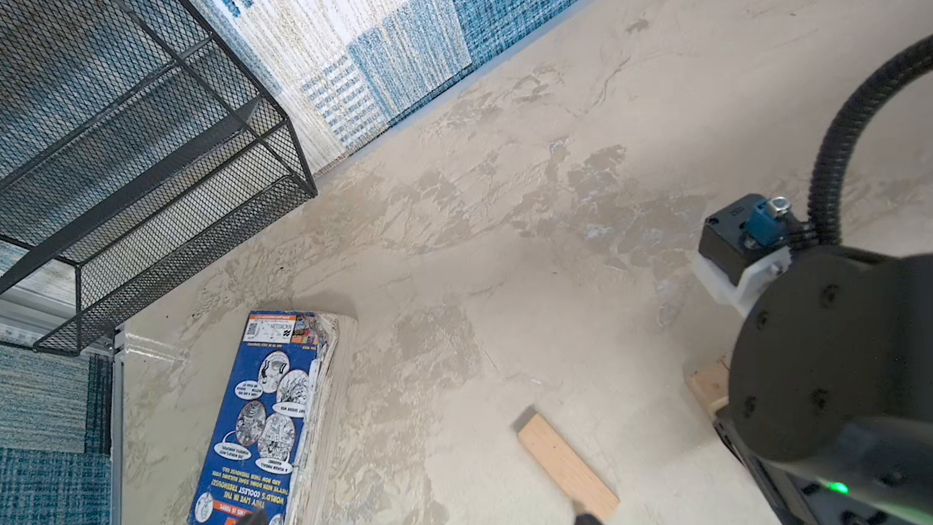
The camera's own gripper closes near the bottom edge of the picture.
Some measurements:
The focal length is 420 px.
What's the fingertip-to-target distance if the target is the loose pale bar @ x=567, y=467? Tell me briefly.
10.0 inches away.

What distance along the pointing axis separates the jaws from the blue printed packet @ x=266, y=420? Tell me briefly.
About 9.0 inches, forward only.

You're trying to reach the blue printed packet @ x=266, y=420. Move left or right? Tell me briefly.
Hmm, left.

